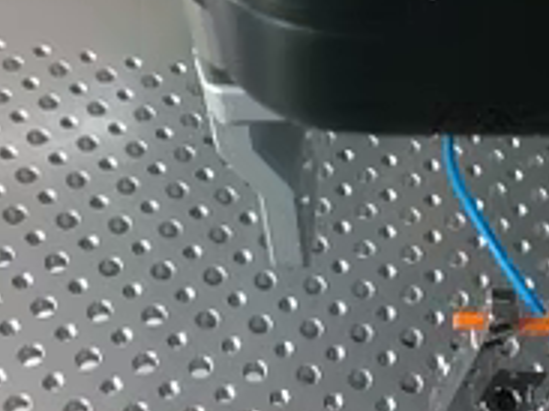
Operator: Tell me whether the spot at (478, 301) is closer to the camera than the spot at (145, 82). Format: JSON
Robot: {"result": true}
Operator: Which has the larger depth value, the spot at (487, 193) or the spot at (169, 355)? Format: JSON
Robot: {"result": "spot at (487, 193)"}
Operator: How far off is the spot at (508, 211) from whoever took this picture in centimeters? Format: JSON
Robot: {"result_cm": 39.8}
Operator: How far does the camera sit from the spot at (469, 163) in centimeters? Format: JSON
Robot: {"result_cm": 41.4}
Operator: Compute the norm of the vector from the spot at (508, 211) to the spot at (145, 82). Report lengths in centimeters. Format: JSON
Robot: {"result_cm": 17.6}
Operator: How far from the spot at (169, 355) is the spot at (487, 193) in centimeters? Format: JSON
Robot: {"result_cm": 15.7}
